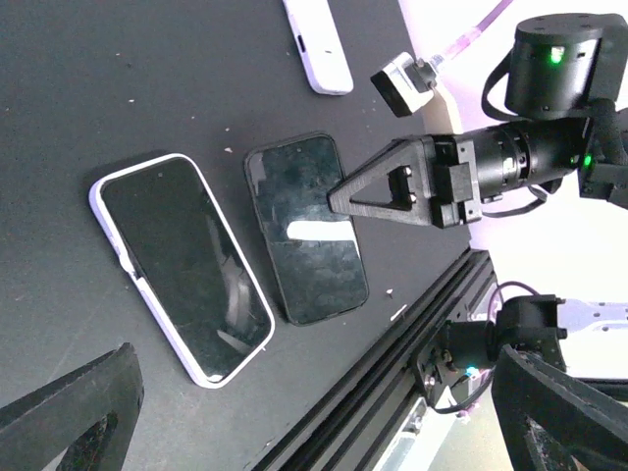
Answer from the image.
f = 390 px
distance from camera to pixel [307, 31] = 41 cm
pixel [22, 294] z-depth = 19 cm
range to pixel [497, 395] = 9 cm
greater camera distance (pixel [109, 325], pixel [170, 80]) = pixel [170, 80]
